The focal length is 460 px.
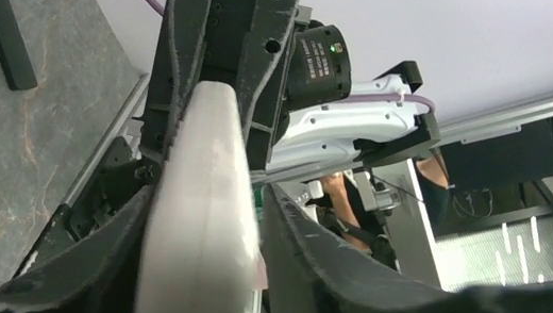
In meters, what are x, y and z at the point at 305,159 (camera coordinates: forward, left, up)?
(0.566, -0.033, -0.003)

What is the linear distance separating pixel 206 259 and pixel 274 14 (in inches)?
6.72

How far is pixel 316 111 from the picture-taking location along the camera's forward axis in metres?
0.435

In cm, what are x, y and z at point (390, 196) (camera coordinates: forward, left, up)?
(113.7, -26.5, -9.2)

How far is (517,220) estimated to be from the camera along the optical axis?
463.2 cm

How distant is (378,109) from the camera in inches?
18.78

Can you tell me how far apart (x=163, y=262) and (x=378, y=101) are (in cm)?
42.5

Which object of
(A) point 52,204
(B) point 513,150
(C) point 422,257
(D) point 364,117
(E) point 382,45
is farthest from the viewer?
(C) point 422,257

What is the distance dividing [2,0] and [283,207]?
1.698 ft

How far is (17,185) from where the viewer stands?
452 millimetres

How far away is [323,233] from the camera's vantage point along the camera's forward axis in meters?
0.102

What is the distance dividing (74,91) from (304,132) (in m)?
0.345

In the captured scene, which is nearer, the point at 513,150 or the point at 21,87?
the point at 21,87

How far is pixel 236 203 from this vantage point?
91 millimetres

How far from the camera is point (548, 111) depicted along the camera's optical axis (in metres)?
0.858

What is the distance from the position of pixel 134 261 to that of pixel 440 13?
782 mm

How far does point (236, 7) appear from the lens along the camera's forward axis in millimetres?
236

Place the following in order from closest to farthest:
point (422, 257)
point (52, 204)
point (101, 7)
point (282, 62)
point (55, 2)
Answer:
1. point (282, 62)
2. point (52, 204)
3. point (55, 2)
4. point (101, 7)
5. point (422, 257)

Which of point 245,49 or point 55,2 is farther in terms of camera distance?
point 55,2

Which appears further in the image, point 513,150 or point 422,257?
point 422,257

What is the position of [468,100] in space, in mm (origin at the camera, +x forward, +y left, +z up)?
(865, -339, 101)

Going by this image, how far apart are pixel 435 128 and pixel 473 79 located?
15.47 inches

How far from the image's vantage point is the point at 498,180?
103.4 cm
